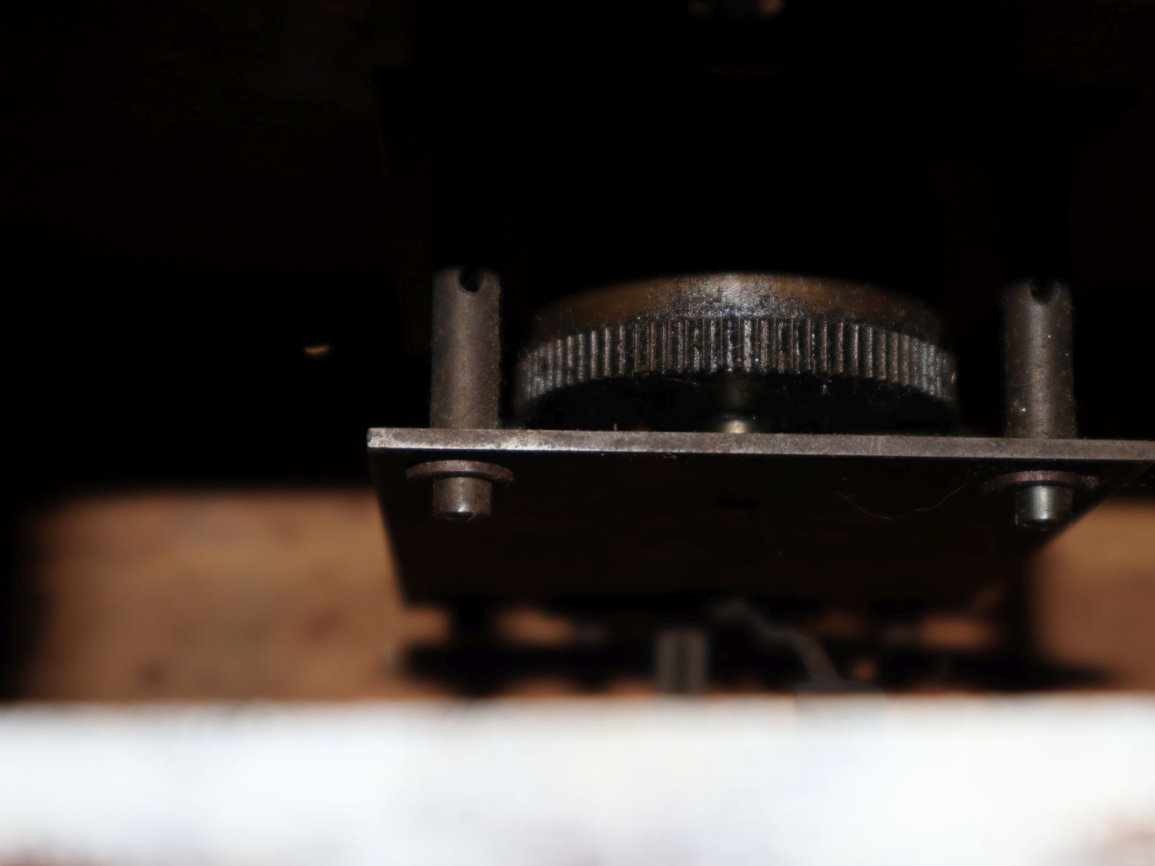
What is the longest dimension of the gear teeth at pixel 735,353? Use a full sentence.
The longest visible dimension of the gear teeth at pixel 735,353 is 3.7cm.
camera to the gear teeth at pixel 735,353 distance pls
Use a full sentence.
From the lens, the gear teeth at pixel 735,353 is about 18.7cm away.
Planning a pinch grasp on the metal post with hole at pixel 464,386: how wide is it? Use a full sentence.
The breadth of the metal post with hole at pixel 464,386 is about 0.6cm.
